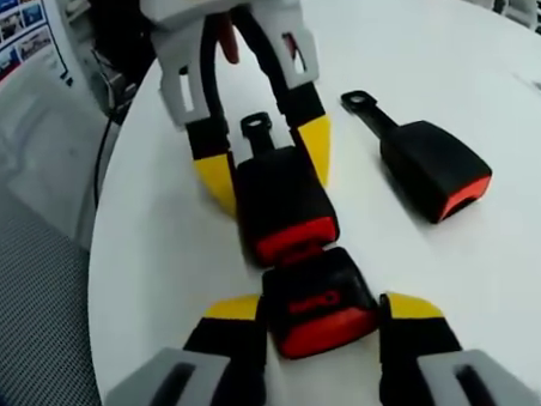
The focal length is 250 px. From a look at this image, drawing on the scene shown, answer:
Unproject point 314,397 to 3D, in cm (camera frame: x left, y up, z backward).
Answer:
(-1.6, -9.7, -9.7)

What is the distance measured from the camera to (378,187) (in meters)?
0.158

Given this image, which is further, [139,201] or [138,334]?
[139,201]

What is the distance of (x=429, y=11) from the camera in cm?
41.6

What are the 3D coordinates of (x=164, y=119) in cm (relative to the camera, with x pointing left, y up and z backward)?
(13.6, 10.0, -28.5)

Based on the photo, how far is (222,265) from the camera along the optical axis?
0.504 ft

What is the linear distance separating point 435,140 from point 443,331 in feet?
0.395

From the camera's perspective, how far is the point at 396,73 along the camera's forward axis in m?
0.238

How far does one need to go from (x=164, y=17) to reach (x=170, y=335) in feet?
0.572

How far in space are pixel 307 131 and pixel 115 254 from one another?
179 millimetres

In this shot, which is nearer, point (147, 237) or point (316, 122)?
point (316, 122)

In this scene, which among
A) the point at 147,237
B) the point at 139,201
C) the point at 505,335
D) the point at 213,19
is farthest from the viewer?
the point at 139,201

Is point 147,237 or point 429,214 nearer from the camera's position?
point 429,214

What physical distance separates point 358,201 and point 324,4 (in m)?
0.670

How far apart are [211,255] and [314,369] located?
0.093m

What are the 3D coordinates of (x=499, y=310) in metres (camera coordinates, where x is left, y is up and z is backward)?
(-0.123, -0.066, -0.088)

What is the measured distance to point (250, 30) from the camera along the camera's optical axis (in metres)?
0.125

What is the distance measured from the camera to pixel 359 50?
0.290 meters

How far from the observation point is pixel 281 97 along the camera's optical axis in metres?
0.140

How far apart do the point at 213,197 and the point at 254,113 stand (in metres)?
0.103

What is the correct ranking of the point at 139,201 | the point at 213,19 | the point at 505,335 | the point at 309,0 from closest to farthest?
the point at 505,335
the point at 213,19
the point at 139,201
the point at 309,0

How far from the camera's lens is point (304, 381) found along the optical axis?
0.340 ft

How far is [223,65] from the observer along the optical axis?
345mm
